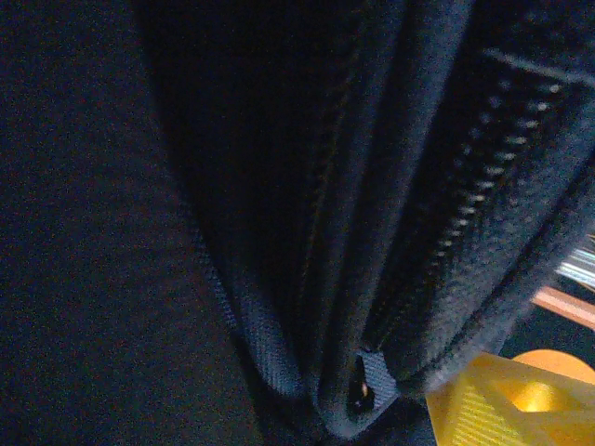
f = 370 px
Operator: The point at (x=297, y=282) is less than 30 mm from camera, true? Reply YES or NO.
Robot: NO
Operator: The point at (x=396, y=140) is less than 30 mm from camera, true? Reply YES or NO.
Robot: NO
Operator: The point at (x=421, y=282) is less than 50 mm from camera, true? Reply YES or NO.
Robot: NO
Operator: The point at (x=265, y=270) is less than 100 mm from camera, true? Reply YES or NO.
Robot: YES
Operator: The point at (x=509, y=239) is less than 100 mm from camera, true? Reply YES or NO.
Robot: YES
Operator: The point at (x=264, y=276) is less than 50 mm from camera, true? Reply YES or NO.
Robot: NO
